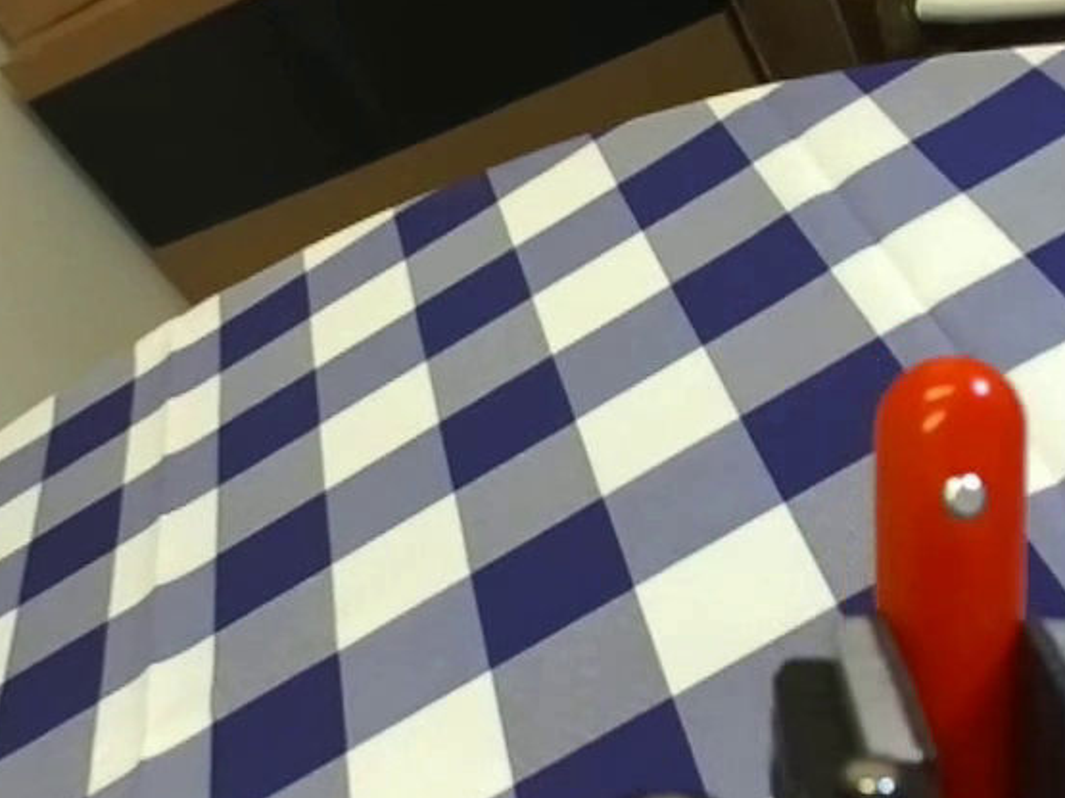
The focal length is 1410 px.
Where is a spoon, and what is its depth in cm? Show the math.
Pixel: (954, 520)
Edges: (883, 619), (1023, 619)
Span in the image = 1023 - 883 = 140 px
Actual span: about 1.6 cm
Distance = focal length * actual span / span in the image = 1410 * 1.6 / 140 = 16.1 cm
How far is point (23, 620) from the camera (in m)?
0.50
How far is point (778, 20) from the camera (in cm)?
97.1
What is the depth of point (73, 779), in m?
0.41
